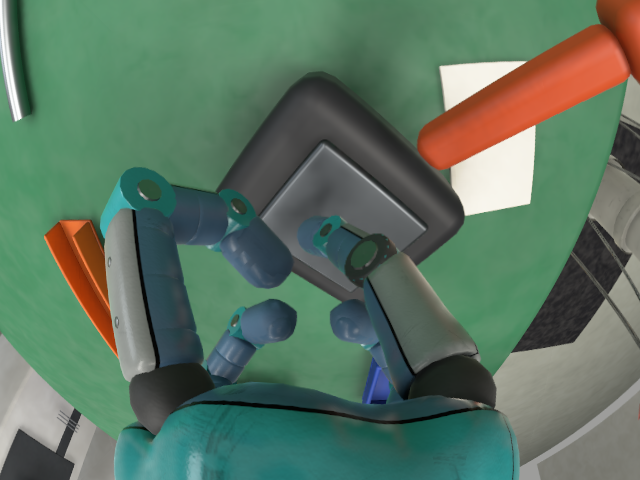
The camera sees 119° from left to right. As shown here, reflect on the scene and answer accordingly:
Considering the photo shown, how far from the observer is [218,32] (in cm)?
14.9

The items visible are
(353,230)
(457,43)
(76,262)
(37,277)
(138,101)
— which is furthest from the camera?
(37,277)

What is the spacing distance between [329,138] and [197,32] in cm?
11.6

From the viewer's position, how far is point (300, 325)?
0.965ft

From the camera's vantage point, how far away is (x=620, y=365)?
2134 millimetres

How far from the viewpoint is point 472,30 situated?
0.140m

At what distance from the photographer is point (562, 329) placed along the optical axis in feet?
5.268

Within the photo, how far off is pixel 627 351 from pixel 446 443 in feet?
13.094

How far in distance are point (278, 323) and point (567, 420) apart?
5526mm

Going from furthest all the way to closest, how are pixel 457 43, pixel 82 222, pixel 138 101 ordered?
pixel 82 222
pixel 138 101
pixel 457 43

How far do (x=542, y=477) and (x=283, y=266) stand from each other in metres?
9.858

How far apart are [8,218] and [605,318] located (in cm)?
298.6

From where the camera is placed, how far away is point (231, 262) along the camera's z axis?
0.086 meters

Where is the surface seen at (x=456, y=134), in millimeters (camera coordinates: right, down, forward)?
(48, -37, 97)

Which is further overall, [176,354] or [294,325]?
[294,325]

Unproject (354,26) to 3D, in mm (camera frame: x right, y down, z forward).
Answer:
(20, -122, 146)

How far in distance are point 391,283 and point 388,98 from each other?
145 millimetres

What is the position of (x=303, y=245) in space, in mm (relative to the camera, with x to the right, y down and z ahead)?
(-6, 2, 119)

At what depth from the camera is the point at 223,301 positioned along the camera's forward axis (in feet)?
0.918

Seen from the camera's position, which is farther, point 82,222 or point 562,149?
point 82,222

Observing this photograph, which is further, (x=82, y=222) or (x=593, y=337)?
(x=593, y=337)

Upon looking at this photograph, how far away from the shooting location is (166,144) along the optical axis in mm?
192

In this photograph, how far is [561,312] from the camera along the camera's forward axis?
150.1cm
